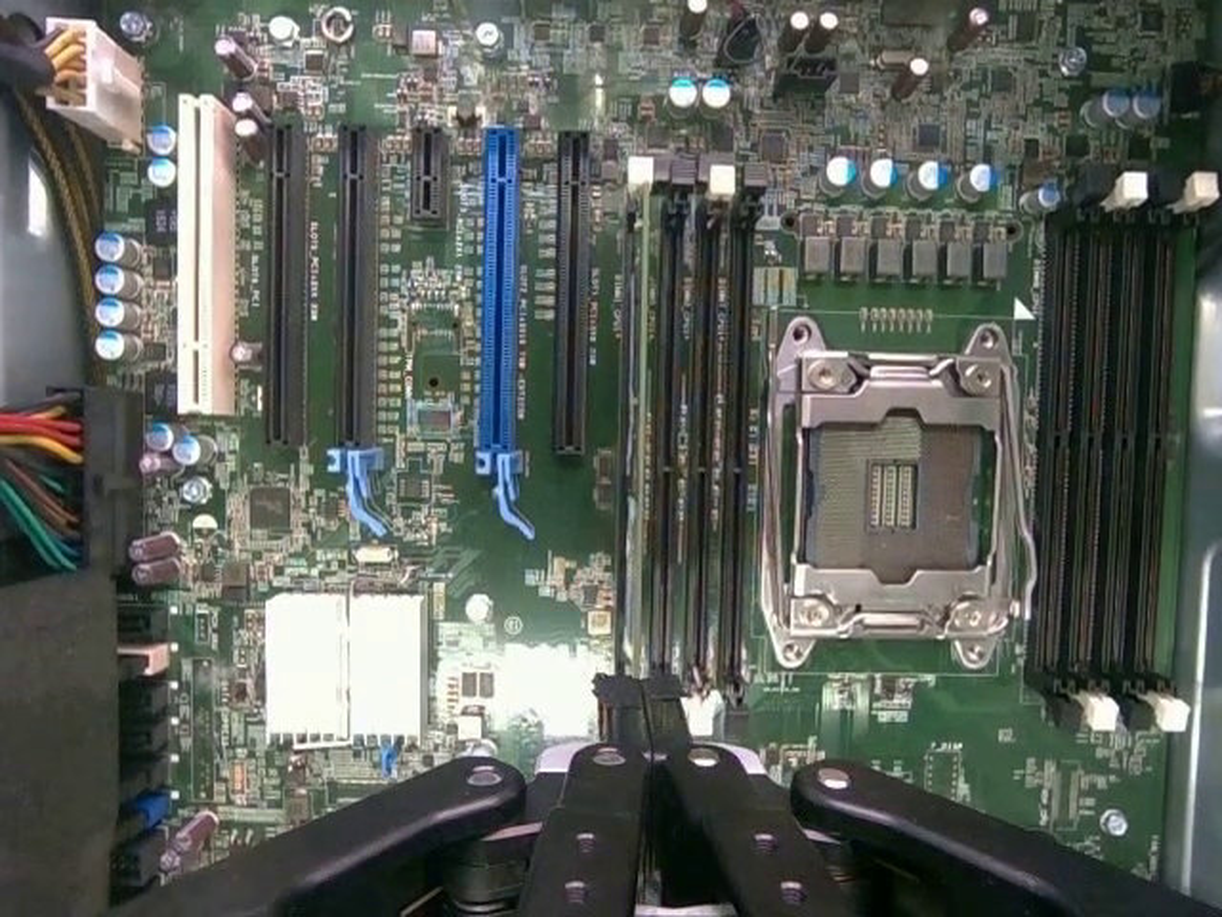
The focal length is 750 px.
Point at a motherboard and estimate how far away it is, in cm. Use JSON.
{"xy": [722, 344], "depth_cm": 21.9}
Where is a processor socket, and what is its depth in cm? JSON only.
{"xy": [898, 533], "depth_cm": 22.2}
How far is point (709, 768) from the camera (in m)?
0.106
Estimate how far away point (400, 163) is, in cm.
21.6
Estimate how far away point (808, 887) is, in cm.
7.7
